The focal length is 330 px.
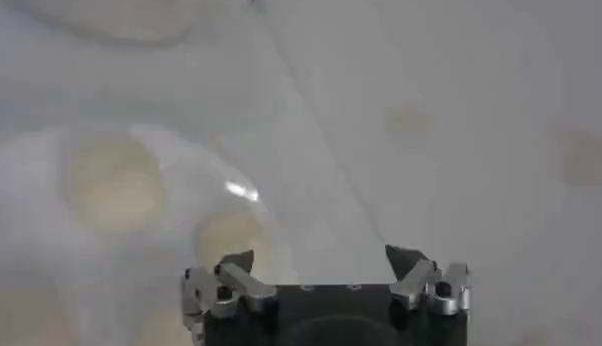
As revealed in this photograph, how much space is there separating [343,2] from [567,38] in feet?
1.054

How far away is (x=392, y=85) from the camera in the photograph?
0.519 metres

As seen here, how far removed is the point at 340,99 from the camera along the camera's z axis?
0.581 meters

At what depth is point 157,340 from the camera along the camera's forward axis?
27.0cm

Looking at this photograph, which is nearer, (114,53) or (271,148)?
(114,53)

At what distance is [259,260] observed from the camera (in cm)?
36.6

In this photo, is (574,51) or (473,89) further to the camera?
(473,89)

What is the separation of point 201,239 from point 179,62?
22.5 centimetres

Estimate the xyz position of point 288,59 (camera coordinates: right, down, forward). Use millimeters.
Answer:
(-21, -200, 579)

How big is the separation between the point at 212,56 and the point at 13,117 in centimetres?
24.3

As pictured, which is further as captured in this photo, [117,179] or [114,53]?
[114,53]

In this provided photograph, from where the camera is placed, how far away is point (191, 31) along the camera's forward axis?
444mm

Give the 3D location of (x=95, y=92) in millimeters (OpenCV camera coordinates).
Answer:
(-202, -79, 324)

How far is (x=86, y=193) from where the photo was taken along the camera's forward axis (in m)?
0.277

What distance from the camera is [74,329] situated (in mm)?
239

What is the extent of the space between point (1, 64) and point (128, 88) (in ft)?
0.324

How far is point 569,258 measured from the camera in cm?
41.3
